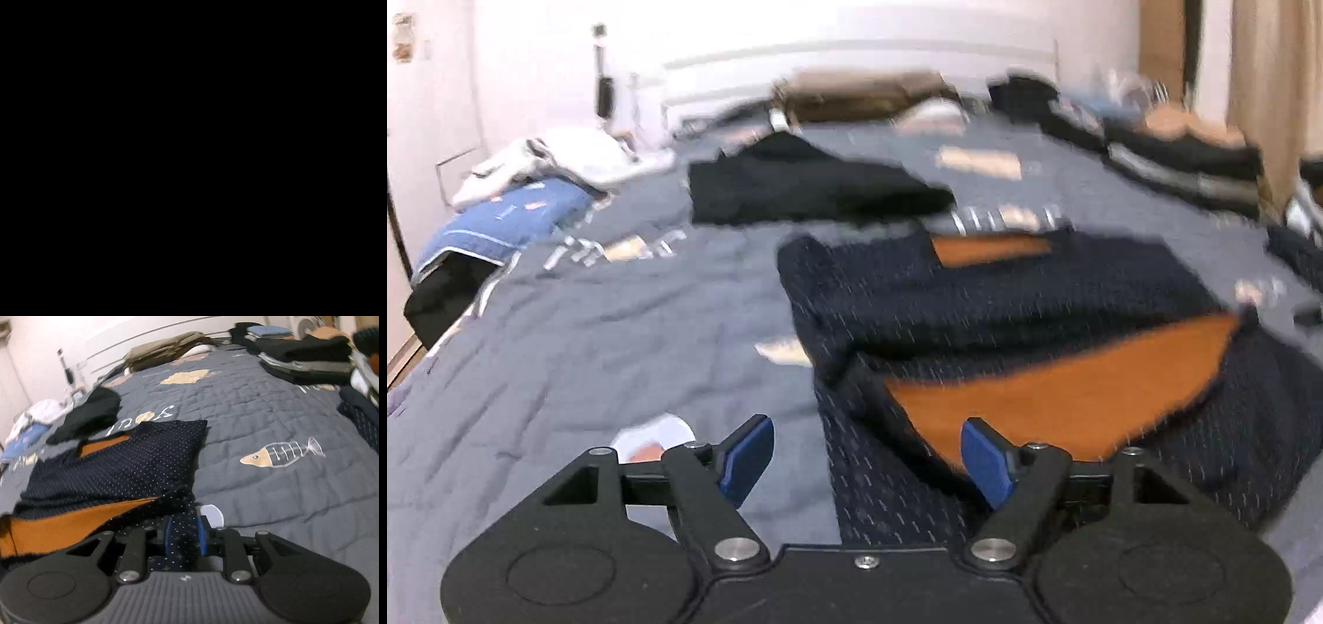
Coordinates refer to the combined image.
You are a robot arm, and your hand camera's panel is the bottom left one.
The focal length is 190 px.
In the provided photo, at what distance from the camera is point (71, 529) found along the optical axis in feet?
0.764

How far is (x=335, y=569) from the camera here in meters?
0.047

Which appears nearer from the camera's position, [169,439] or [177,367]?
[169,439]

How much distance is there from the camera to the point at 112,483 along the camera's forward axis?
0.915ft

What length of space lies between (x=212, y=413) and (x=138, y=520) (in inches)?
12.11

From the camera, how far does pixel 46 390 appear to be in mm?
1672

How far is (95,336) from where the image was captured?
130.5 centimetres

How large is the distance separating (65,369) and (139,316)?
3.270ft

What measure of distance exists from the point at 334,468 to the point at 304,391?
11.66 inches

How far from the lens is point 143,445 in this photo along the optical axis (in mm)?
336

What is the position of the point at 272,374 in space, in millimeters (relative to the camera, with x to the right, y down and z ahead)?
(287, -332, 553)

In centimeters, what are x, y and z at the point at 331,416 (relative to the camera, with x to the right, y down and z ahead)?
(29.8, -11.5, 30.6)

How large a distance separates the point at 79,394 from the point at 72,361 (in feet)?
1.311

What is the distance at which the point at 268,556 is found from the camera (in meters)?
0.065

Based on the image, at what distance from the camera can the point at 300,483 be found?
0.212 metres

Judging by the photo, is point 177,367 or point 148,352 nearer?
point 177,367

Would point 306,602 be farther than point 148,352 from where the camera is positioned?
No
